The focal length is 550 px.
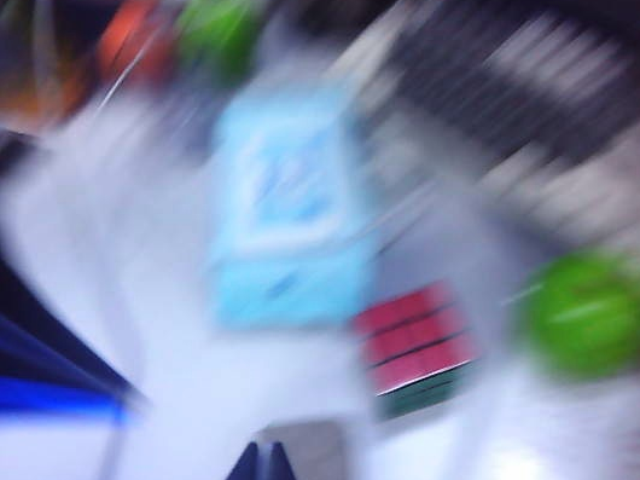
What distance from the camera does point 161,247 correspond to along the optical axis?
0.472 m

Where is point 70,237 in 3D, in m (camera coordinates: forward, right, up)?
(0.491, -0.223, 0.002)

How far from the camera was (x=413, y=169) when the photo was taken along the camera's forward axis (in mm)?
471

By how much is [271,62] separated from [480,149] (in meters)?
0.253

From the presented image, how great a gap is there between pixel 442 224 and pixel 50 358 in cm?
33.8

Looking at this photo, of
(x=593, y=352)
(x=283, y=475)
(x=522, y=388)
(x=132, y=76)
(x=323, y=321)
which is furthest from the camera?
(x=132, y=76)

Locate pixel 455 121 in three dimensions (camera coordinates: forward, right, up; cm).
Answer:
(45.2, 11.2, 9.7)

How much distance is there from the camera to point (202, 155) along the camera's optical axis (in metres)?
0.523

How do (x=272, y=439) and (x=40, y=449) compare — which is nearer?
(x=272, y=439)

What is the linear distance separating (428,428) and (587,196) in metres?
0.201

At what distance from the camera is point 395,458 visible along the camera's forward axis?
362 millimetres

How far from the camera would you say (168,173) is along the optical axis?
51.7 centimetres

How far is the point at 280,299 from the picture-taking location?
1.295 feet

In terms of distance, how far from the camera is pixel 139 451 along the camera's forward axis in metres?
0.381

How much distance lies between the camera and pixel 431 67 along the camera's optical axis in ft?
1.575

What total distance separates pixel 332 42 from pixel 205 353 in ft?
1.134

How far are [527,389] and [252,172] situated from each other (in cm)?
25.9

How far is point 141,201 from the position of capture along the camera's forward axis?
503 mm

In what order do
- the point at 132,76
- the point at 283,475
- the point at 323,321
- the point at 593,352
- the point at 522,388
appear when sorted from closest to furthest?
the point at 283,475 → the point at 593,352 → the point at 522,388 → the point at 323,321 → the point at 132,76

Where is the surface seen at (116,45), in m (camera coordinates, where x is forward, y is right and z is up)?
(0.533, -0.198, 0.190)

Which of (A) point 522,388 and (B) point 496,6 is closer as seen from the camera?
(A) point 522,388

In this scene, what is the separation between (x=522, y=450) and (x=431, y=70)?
0.309 meters

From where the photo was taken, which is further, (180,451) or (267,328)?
(267,328)
